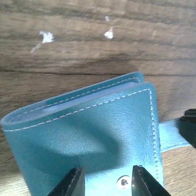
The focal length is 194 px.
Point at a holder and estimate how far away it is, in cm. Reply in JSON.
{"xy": [85, 132], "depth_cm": 8.9}
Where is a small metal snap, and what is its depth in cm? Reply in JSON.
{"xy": [122, 182], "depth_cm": 10.7}
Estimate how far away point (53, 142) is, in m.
0.09
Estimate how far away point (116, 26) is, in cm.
10.4
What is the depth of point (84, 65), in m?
0.10
